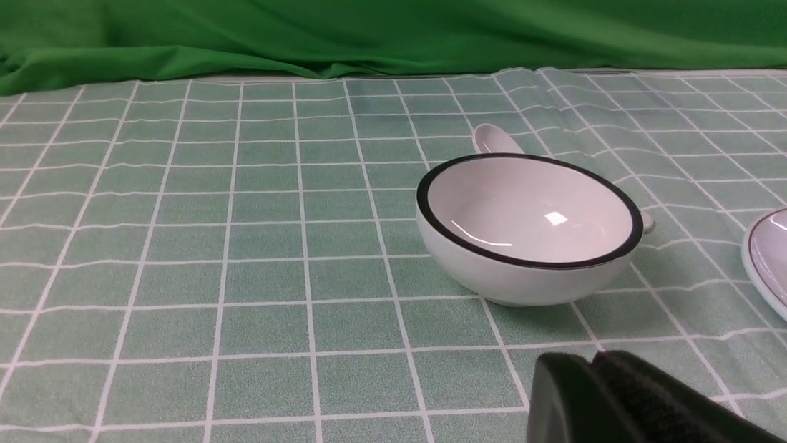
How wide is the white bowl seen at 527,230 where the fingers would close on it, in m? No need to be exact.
0.10 m

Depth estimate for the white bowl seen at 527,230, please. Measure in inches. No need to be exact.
14 in

